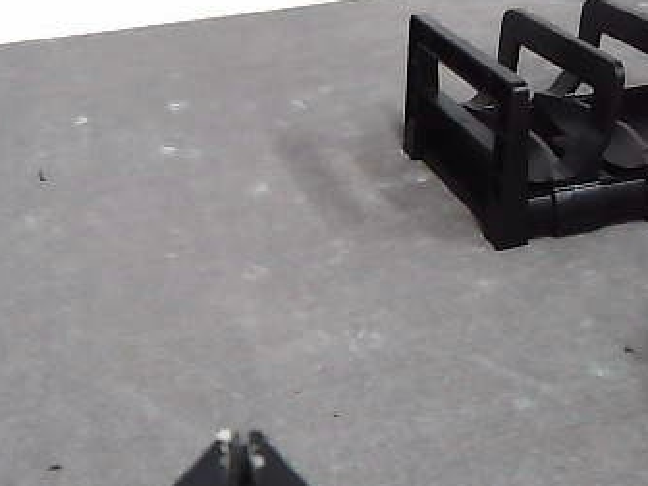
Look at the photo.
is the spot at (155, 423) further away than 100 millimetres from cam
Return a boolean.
True

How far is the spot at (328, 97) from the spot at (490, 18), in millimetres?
206 millimetres

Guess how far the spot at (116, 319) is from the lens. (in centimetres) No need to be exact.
37 centimetres

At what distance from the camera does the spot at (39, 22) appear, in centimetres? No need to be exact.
71 centimetres

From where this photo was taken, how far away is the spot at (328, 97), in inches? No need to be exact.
23 inches

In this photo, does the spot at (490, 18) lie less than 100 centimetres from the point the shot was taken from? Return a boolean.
True

